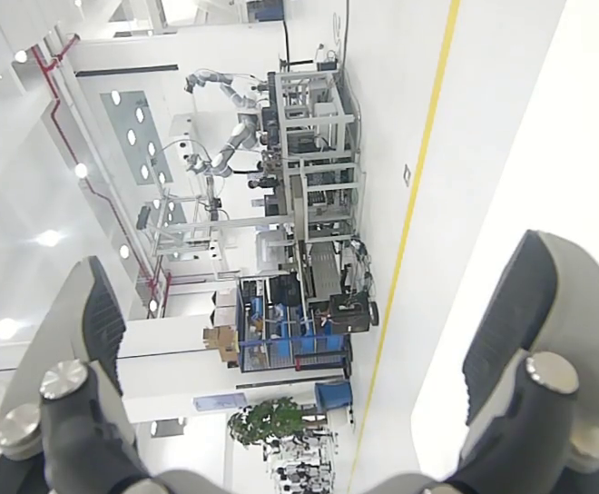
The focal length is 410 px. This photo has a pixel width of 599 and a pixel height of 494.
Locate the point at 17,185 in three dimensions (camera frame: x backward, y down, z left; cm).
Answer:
(-452.4, -70.6, 318.6)

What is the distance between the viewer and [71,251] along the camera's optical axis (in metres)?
5.41

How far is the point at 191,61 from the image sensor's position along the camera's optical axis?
584.0 cm

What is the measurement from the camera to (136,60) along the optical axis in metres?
5.81

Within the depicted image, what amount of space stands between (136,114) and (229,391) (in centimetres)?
438.4

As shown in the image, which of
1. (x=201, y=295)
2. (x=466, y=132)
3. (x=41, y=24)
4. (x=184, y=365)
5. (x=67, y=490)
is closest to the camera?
(x=67, y=490)

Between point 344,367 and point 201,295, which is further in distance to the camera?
point 201,295

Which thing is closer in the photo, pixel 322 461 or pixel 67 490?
pixel 67 490

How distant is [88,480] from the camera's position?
0.07m

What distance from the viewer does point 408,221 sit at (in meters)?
2.91

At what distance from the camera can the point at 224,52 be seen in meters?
5.82

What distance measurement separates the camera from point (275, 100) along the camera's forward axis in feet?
13.56

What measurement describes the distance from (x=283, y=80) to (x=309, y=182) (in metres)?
1.14

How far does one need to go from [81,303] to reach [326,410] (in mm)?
6415

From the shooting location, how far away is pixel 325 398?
6.01 metres

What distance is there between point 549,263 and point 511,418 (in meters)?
0.04

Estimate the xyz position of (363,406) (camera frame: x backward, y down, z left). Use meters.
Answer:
(-5.285, 2.033, -0.826)

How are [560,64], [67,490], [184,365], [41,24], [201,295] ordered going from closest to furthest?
[67,490] < [560,64] < [41,24] < [184,365] < [201,295]

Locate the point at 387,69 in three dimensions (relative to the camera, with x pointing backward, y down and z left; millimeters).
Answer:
(-3030, -1368, -673)

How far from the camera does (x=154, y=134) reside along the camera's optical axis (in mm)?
6219

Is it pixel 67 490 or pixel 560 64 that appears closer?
pixel 67 490

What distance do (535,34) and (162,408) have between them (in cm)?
623.5

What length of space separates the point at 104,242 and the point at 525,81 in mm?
6023
